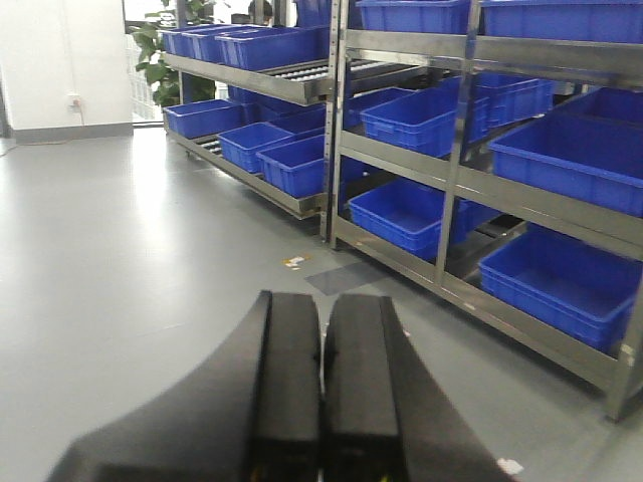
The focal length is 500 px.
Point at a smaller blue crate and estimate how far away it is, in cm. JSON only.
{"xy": [235, 151], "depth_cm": 262.9}
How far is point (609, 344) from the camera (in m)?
1.331
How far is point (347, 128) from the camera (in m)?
2.043
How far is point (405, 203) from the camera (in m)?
2.186
